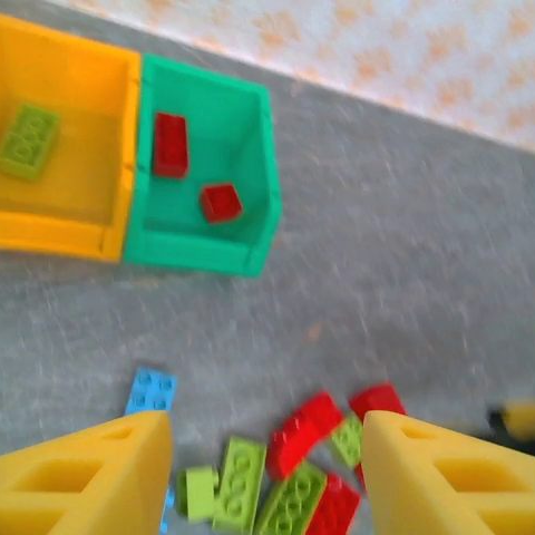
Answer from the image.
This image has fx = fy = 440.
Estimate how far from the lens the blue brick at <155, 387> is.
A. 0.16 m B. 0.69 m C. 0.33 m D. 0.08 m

C. 0.33 m

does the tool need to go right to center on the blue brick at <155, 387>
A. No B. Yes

A. No

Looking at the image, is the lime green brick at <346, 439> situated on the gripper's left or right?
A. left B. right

B. right

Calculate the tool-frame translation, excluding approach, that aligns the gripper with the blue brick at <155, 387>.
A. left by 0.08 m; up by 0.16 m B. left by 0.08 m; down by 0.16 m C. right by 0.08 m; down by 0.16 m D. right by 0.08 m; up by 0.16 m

B. left by 0.08 m; down by 0.16 m

